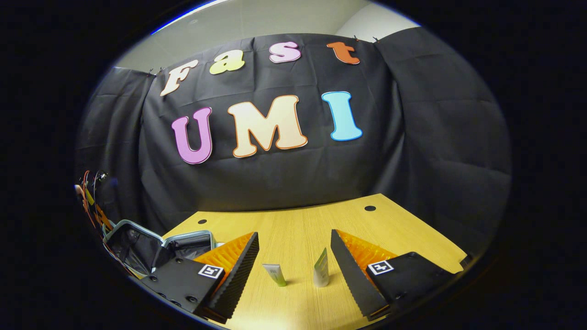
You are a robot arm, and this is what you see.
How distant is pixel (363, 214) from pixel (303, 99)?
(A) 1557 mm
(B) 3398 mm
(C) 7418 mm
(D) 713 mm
D
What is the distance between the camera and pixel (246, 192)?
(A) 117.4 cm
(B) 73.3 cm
B
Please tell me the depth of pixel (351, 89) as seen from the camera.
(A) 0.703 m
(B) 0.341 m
A
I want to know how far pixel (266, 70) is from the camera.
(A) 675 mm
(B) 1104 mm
A
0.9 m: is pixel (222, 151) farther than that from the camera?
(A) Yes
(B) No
B
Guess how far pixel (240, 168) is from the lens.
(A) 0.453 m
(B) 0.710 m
B
